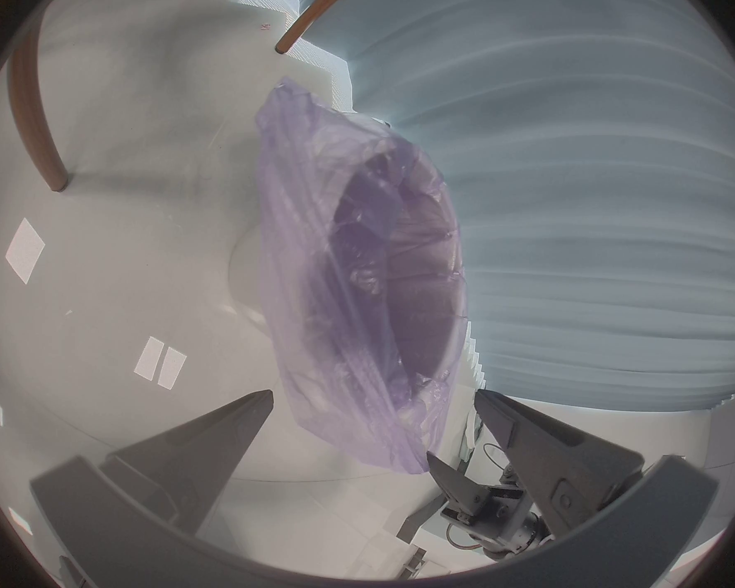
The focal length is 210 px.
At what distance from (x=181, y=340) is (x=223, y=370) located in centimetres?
7.6

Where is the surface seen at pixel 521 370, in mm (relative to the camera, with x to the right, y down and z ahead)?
(995, 504, 1167)

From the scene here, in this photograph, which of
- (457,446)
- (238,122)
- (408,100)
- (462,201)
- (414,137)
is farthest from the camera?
(457,446)

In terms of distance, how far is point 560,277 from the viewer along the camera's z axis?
0.557 m

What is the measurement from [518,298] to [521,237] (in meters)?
0.279

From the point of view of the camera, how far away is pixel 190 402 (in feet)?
0.753

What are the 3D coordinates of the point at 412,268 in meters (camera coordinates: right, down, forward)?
(0.051, -0.029, 0.242)

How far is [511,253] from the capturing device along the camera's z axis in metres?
0.577

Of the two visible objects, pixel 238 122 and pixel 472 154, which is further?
pixel 472 154

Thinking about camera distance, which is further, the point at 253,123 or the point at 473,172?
the point at 473,172

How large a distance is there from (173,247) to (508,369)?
167.0cm

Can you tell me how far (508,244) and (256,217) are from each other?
66.2cm

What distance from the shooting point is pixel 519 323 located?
32.25 inches

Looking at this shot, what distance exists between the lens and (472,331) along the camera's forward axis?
3.461 feet

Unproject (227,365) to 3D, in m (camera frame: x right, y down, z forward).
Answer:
(-0.208, 0.107, 0.276)

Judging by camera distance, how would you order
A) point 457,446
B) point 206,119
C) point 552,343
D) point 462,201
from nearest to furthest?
point 206,119
point 462,201
point 552,343
point 457,446

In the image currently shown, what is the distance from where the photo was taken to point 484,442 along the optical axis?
1604 mm

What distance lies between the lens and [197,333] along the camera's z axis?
243 mm

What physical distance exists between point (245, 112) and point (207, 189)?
0.488ft

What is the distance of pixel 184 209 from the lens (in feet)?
0.703

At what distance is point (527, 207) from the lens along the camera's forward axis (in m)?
0.413

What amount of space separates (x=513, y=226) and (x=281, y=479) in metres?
0.845

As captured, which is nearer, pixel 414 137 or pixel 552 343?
pixel 414 137
